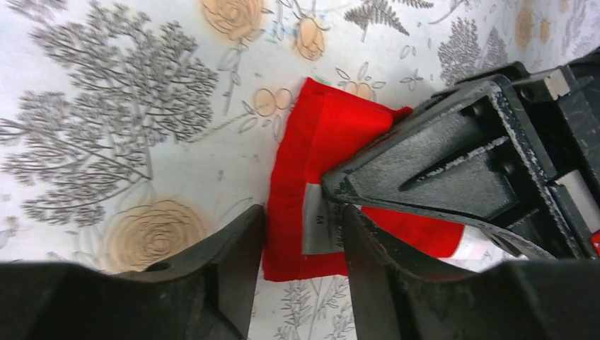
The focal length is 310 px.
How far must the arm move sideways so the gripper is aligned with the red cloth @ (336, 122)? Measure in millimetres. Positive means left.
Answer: -16
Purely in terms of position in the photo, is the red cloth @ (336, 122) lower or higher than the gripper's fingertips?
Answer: higher
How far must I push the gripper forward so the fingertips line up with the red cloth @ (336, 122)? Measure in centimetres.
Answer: 2.6
